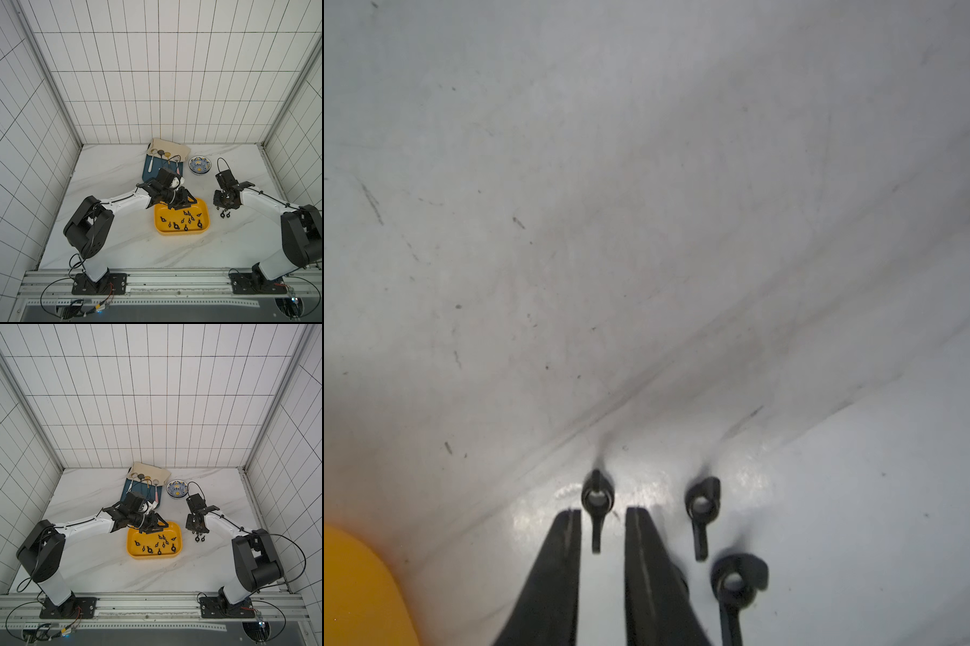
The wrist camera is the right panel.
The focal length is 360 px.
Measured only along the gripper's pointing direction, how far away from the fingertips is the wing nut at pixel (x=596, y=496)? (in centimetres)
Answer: 2.7
